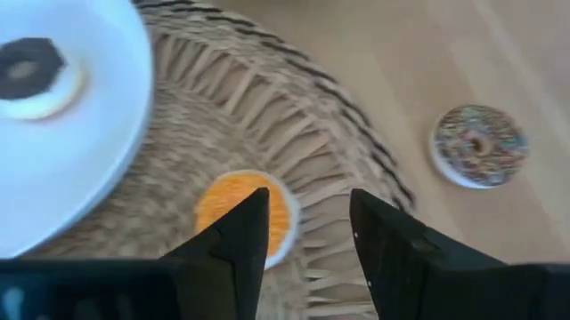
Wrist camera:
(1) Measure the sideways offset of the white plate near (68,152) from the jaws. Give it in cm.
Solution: About 14 centimeters left.
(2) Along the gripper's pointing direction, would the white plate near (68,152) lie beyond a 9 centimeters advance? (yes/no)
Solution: No.
